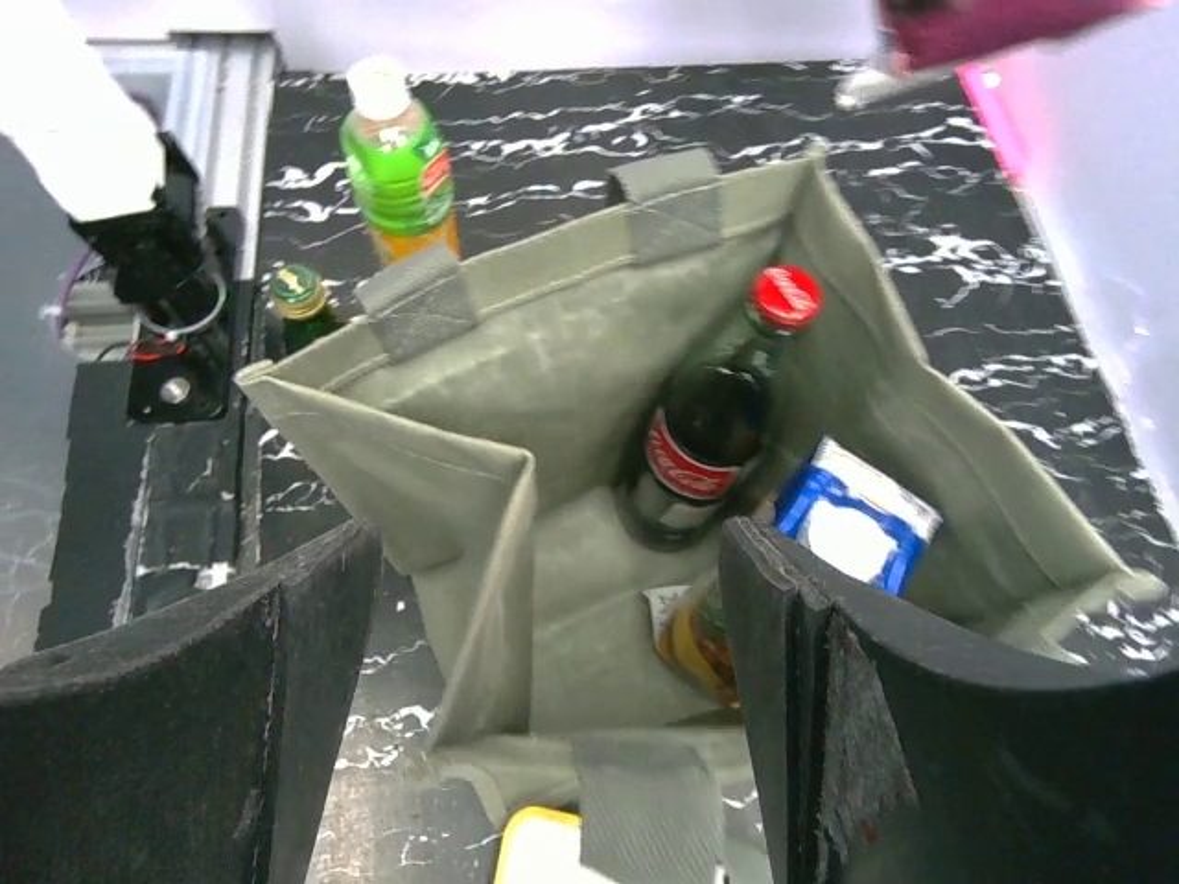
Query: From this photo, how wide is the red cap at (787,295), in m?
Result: 0.027 m.
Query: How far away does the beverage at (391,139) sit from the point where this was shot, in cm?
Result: 41.4 cm.
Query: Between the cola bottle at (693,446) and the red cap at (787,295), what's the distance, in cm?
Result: 11.3 cm.
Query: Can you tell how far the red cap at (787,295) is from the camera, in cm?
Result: 28.1 cm.
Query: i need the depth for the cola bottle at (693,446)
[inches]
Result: 14.8 in.
